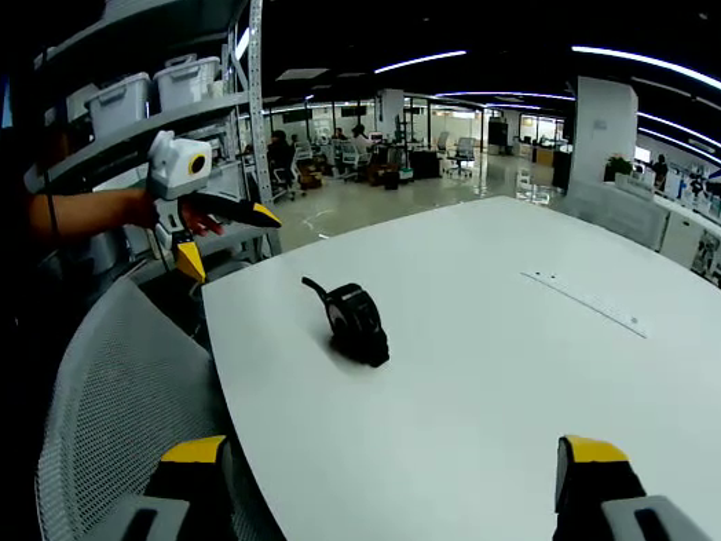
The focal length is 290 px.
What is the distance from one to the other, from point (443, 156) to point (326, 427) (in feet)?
20.05

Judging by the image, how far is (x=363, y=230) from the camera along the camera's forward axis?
818 millimetres

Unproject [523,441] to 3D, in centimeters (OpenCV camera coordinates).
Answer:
(16.6, 17.5, 22.8)

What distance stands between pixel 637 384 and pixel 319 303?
0.53 metres

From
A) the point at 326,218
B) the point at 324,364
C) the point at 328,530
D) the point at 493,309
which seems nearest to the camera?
the point at 328,530

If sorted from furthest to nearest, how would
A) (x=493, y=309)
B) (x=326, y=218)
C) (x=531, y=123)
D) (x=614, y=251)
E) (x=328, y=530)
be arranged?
(x=531, y=123) > (x=326, y=218) > (x=614, y=251) > (x=493, y=309) > (x=328, y=530)

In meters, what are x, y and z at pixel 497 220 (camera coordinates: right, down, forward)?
(0.423, -0.165, 0.833)

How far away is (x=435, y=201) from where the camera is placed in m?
3.79

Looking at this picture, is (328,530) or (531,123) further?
(531,123)

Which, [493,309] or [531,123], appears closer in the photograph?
[493,309]

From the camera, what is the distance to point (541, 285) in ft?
1.59

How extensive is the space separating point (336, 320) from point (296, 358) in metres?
0.08

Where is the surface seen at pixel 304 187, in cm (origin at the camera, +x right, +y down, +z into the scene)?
(-103.0, -150.6, 509.1)

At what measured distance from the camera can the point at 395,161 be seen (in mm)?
5059

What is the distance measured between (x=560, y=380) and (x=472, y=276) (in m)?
0.29

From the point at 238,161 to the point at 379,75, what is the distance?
18.723ft

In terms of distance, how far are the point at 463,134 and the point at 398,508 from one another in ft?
22.05

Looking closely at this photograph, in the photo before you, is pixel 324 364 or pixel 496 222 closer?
pixel 324 364

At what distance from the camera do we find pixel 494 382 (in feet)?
1.01

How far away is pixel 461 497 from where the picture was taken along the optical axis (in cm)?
19.1

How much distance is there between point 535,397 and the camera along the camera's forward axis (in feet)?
0.90

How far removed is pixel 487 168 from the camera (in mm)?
5100

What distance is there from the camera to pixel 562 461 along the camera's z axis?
0.07m
